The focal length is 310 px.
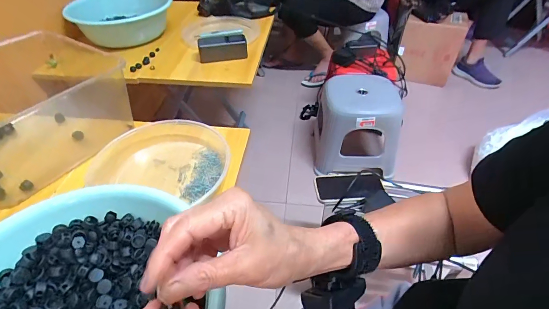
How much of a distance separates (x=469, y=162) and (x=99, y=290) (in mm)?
1303

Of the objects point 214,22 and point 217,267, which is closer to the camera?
point 217,267

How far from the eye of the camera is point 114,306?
357mm

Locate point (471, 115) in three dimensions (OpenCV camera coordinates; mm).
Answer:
(1088, -214, 1705)

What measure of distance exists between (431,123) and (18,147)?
1.739 metres

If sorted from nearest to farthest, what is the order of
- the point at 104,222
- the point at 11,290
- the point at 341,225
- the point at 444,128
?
the point at 341,225 < the point at 11,290 < the point at 104,222 < the point at 444,128

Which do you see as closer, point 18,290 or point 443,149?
point 18,290

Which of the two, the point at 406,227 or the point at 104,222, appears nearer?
the point at 406,227

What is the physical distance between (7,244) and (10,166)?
0.396 m

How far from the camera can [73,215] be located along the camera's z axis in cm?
39.6

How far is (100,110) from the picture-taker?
64.7 cm

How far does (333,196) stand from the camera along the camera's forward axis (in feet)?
2.352

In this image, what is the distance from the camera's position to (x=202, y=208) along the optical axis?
203 mm

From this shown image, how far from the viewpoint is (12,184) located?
1.864 ft

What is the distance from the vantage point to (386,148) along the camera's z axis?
111.7 centimetres

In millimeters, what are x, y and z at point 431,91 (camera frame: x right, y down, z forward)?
(817, -329, 1602)

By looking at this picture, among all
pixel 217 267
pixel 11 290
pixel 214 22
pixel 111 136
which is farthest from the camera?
pixel 214 22

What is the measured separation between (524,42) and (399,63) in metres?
1.173

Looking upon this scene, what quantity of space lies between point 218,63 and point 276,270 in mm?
728

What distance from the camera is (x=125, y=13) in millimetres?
1016

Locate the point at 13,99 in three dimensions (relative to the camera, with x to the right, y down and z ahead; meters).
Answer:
(-0.682, -0.142, 0.805)

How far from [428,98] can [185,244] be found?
1695 mm

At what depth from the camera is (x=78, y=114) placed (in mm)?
662
